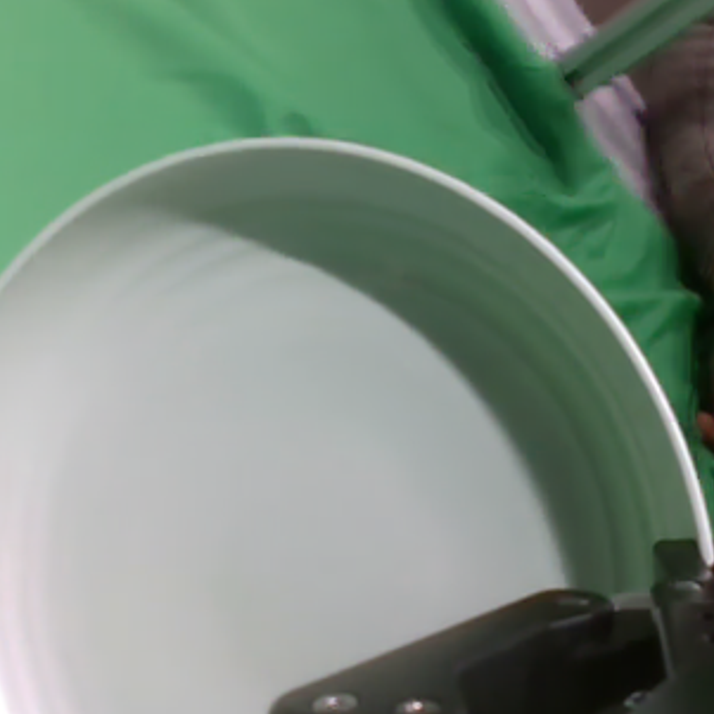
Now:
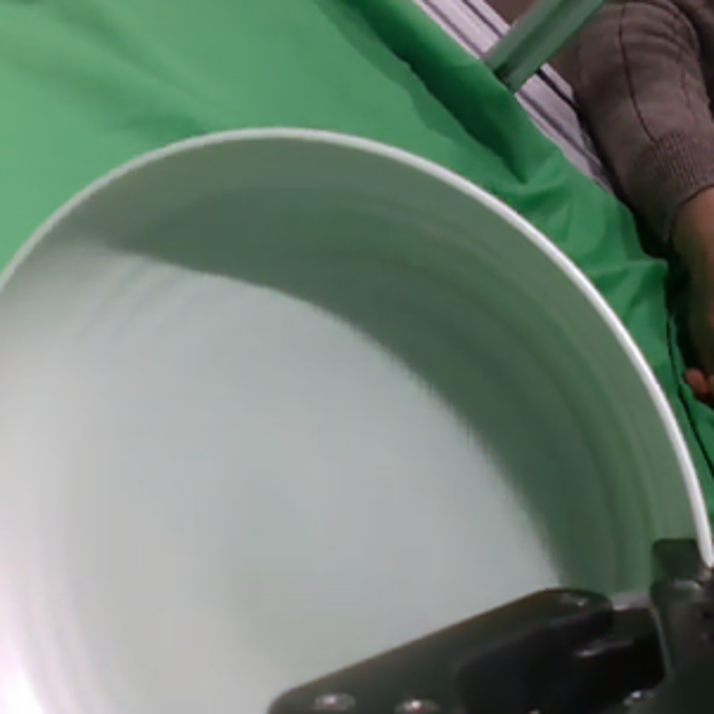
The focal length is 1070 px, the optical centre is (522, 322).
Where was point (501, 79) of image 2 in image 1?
[571, 85]
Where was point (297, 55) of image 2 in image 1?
[366, 29]
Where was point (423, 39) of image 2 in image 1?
[496, 32]
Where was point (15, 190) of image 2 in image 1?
[52, 128]
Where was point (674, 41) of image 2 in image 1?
out of view
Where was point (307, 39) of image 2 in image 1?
[379, 13]
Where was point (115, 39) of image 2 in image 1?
out of view
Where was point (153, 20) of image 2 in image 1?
out of view
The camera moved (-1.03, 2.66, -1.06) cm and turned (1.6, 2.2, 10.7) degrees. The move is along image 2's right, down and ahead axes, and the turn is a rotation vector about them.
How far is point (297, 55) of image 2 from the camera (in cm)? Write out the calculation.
Match in image 1: (366, 29)
Lens distortion: small
With the camera's turn undone = (366, 29) rotated by (-1.6, -2.2, -10.7) degrees = (276, 96)
Parallax in y = 96 − 55 = 41 px
Pixels from centre = 96 − 322 = -226 px
Depth = (focal length × move down − pixels from centre × move ahead) / parallax = (1070 × 2.66 − (-226) × (-1.06)) / 41 = (2846.2 − 239.56) / 41 = 2606.64 / 41 = 63.6 cm
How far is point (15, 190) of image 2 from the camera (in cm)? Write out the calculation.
Match in image 1: (52, 128)
Lens distortion: small
With the camera's turn undone = (52, 128) rotated by (-1.6, -2.2, -10.7) degrees = (-22, 251)
Parallax in y = 251 − 190 = 61 px
Pixels from centre = 251 − 322 = -71 px
Depth = (focal length × move down − pixels from centre × move ahead) / parallax = (1070 × 2.66 − (-71) × (-1.06)) / 61 = (2846.2 − 75.26) / 61 = 2770.94 / 61 = 45.4 cm
